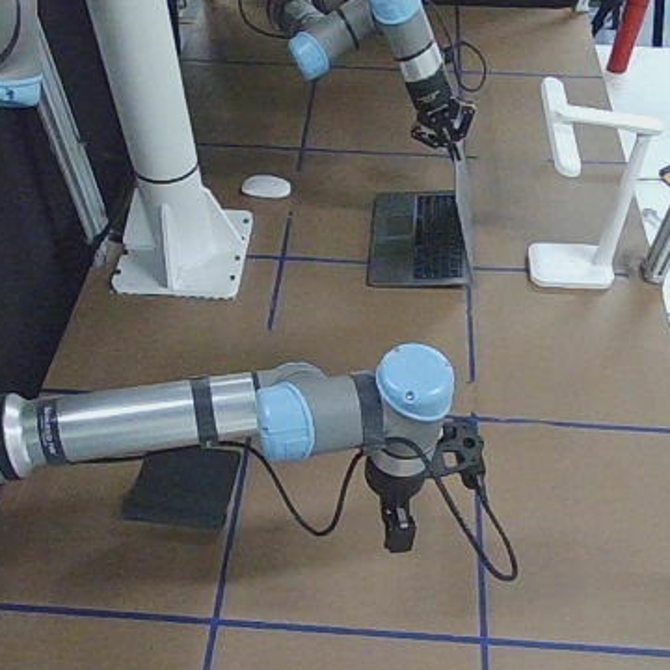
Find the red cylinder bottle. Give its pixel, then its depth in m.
(629, 25), 2.008 m
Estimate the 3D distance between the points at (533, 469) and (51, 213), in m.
1.122
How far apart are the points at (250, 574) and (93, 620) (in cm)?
23.9
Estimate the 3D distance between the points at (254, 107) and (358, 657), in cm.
146.3
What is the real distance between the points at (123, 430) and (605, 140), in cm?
152.9
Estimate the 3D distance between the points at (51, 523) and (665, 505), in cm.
100.9
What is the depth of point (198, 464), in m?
1.186
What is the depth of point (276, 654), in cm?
99.7
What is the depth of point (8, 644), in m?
1.005
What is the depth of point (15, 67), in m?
0.658
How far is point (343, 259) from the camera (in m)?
1.479
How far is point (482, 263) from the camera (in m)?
1.472
